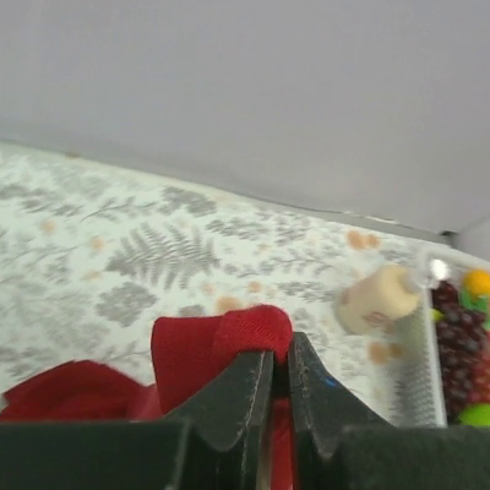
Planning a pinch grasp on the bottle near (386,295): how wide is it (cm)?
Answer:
7.5 cm
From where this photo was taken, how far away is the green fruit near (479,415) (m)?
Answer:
0.678 m
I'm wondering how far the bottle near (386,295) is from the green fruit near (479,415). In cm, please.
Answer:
21.7 cm
